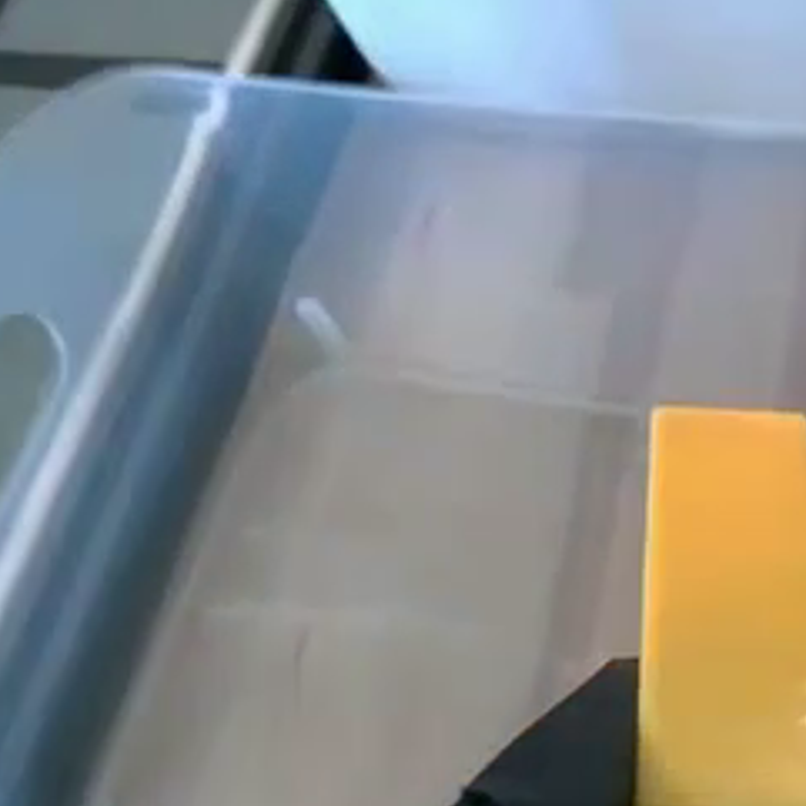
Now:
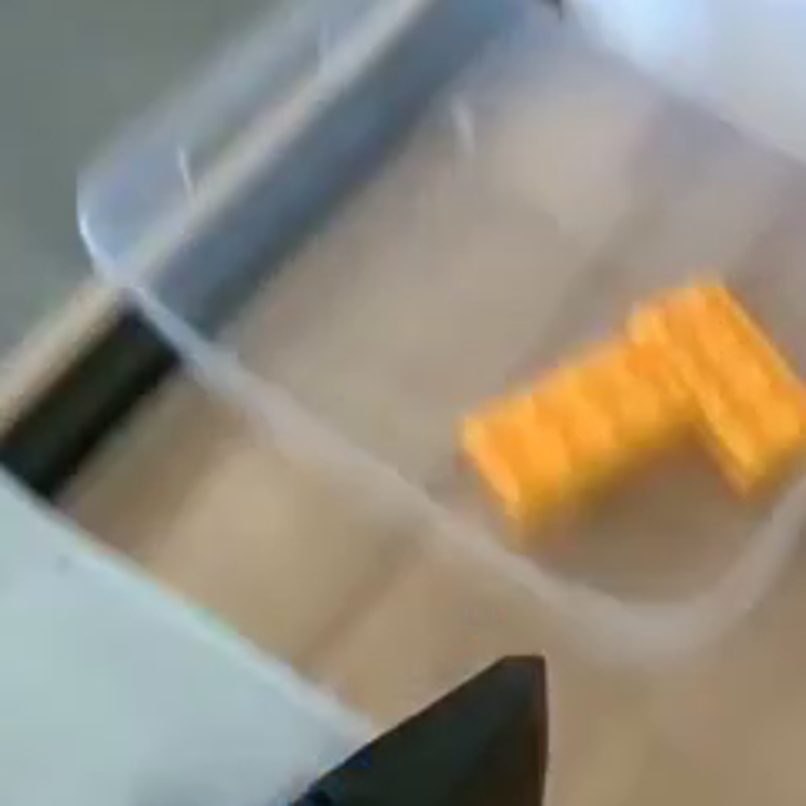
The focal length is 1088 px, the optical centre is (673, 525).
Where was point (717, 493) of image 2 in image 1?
out of view
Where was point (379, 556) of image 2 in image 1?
out of view
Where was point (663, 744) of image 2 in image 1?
out of view
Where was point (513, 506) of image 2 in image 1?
out of view
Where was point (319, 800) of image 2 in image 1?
on the gripper
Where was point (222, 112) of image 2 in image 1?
out of view
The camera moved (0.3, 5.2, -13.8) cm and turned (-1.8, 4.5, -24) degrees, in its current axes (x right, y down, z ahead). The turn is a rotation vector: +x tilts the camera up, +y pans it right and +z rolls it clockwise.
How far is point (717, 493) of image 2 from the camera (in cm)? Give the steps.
Same point in image 1: out of view, so can't triangulate
Estimated depth ~ 34.2 cm
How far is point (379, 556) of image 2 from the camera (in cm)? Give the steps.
Same point in image 1: out of view, so can't triangulate
Estimated depth ~ 32.4 cm
